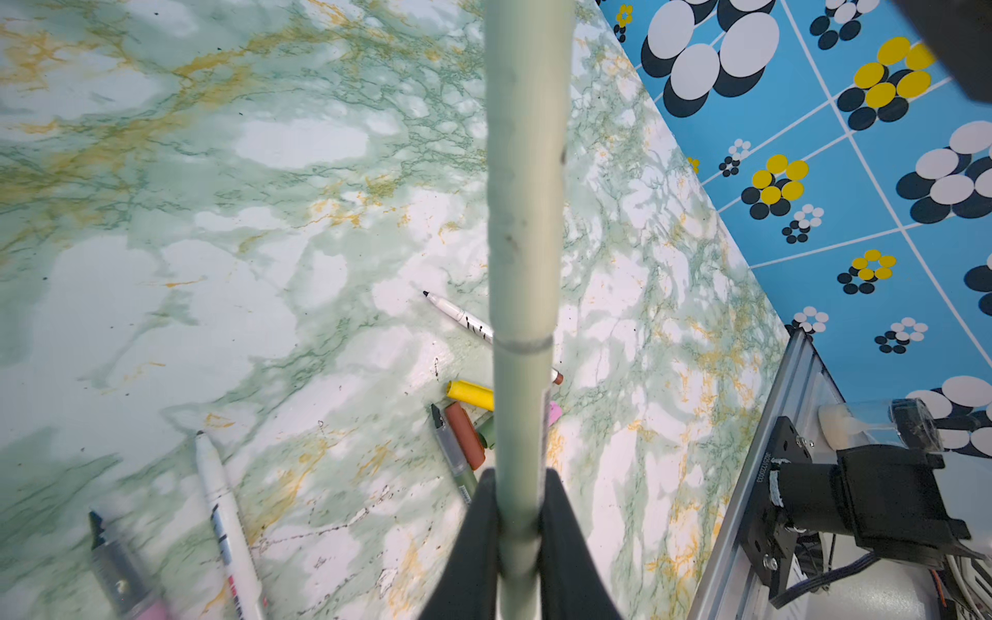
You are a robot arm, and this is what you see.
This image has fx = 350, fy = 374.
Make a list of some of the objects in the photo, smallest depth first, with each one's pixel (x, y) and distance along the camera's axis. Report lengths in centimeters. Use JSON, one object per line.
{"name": "gray marker", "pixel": [119, 574], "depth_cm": 14.2}
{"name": "white marker", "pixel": [245, 585], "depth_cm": 15.6}
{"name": "gray marker", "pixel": [466, 480], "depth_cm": 22.2}
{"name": "brown marker cap", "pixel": [458, 419], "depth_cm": 23.2}
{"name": "yellow marker cap", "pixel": [469, 393], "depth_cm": 24.1}
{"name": "white marker", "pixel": [468, 321], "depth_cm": 26.0}
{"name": "clear plastic cup", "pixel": [904, 422], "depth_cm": 44.9}

